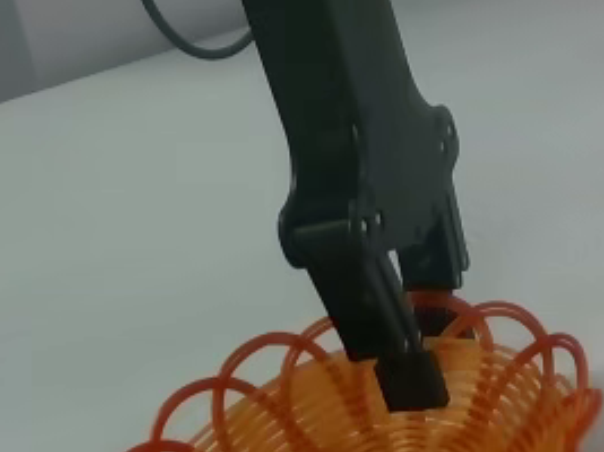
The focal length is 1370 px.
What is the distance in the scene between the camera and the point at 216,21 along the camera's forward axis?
0.841 m

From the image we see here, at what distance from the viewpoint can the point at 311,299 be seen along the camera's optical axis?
1.793ft

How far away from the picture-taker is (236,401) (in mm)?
476

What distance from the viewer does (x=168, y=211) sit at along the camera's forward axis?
646 mm

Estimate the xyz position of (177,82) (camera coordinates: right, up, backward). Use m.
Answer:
(-0.071, 0.082, -0.793)

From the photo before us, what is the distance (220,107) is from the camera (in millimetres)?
747

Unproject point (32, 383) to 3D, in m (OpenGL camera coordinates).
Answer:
(-0.106, -0.062, -0.533)

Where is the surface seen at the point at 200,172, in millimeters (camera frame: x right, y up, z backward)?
(-50, 26, -678)

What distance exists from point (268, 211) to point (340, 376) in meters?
0.185

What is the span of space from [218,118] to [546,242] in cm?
24.0

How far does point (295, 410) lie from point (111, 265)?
0.183m

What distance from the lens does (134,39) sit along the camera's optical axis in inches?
32.88

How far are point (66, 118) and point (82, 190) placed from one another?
0.107 meters

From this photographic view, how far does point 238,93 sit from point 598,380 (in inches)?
13.61

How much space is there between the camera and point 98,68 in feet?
2.752

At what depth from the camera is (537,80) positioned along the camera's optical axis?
690mm

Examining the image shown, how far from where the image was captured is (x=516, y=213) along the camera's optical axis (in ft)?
1.890
